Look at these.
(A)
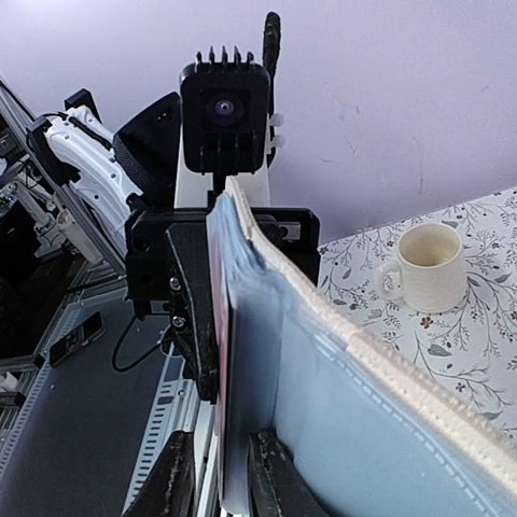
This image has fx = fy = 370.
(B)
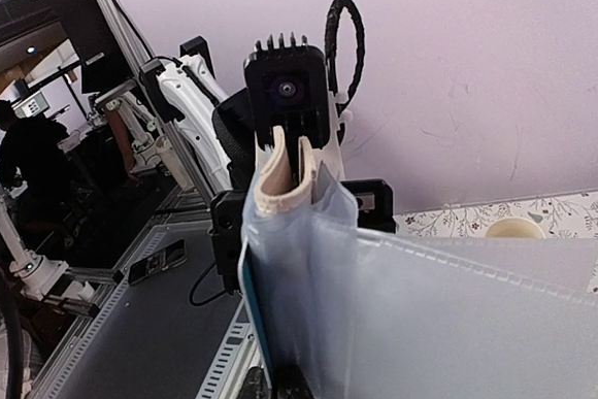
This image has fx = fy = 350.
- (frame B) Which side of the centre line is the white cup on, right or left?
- Right
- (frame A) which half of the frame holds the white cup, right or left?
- Right
